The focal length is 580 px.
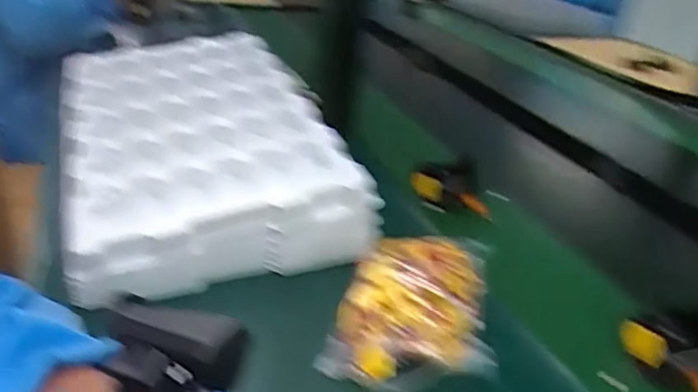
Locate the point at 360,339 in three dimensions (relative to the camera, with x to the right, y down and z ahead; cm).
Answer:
(0.8, 10.2, 41.6)

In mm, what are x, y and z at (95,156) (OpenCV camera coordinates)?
(-245, -39, 566)

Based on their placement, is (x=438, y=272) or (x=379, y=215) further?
(x=379, y=215)

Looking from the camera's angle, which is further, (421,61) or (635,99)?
(421,61)

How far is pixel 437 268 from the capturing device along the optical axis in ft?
1.523

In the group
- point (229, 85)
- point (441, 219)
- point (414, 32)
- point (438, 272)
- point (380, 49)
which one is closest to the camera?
point (438, 272)

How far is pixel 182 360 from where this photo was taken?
269mm

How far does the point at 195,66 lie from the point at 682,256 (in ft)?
2.010

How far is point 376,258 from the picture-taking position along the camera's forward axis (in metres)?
0.488

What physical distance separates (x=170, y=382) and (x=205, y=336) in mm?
25

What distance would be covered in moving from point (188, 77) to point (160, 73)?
5.1 cm

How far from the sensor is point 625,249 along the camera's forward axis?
665 millimetres

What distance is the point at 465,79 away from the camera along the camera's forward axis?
105.0cm

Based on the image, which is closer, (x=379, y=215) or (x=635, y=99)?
(x=379, y=215)

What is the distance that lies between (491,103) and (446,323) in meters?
0.702

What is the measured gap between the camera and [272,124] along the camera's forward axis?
630 millimetres

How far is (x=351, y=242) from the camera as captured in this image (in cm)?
50.9

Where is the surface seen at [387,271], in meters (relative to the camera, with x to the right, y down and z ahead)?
(0.030, 0.059, 0.460)

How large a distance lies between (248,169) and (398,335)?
0.759 feet

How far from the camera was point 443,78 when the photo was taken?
1.154 metres

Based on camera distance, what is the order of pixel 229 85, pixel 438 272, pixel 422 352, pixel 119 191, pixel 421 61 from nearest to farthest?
pixel 422 352
pixel 438 272
pixel 119 191
pixel 229 85
pixel 421 61

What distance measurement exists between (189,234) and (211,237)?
2.1cm

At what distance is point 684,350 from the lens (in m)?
0.428
